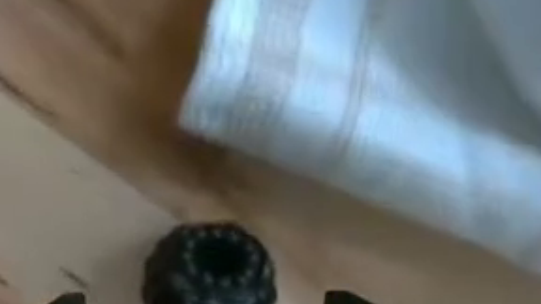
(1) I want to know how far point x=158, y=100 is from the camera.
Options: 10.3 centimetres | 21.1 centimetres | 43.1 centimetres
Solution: 10.3 centimetres
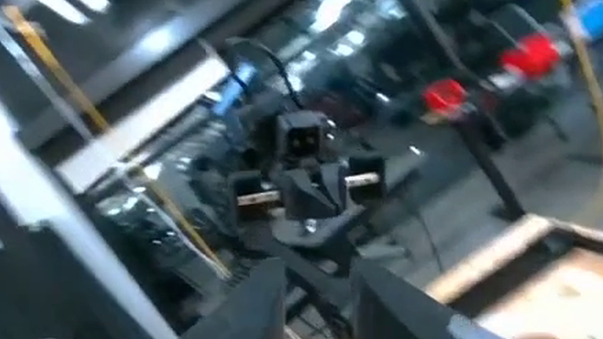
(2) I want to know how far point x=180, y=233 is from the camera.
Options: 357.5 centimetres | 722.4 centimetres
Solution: 357.5 centimetres
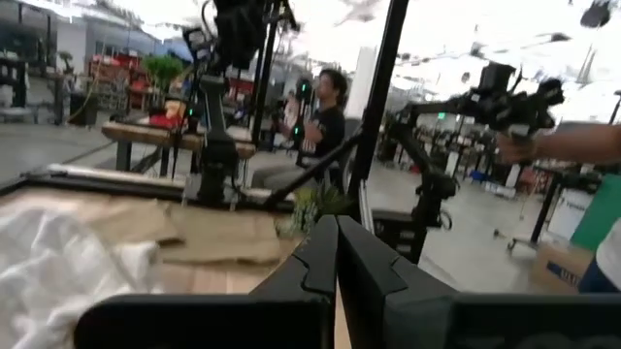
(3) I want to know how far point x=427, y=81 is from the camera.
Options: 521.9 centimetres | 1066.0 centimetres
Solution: 521.9 centimetres
